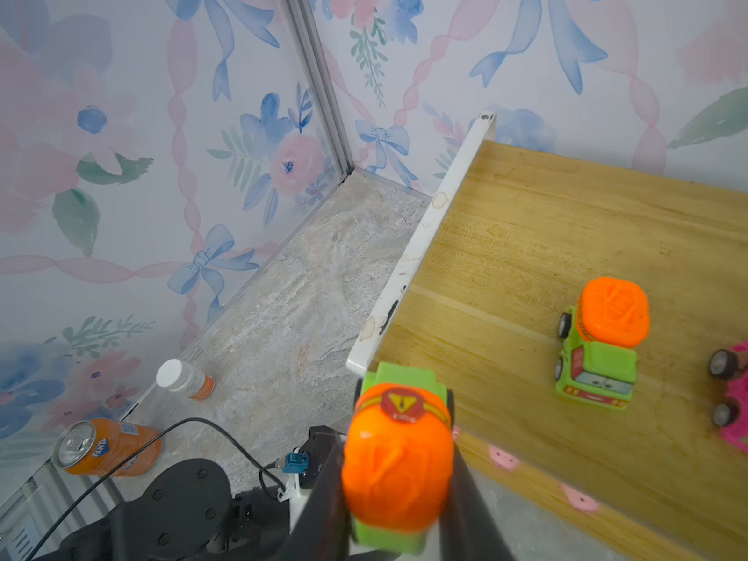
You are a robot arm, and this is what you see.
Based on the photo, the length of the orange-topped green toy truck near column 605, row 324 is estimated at 6 cm.
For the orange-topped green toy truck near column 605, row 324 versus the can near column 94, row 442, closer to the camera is the orange-topped green toy truck.
